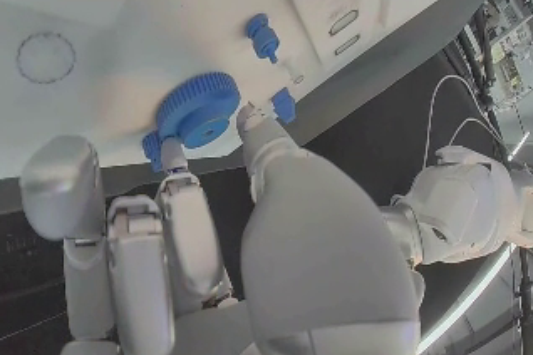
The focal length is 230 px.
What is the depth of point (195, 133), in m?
0.15
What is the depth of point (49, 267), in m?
0.46
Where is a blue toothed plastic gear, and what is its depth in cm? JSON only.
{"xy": [198, 109], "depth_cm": 13.7}
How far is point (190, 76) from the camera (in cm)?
12.7
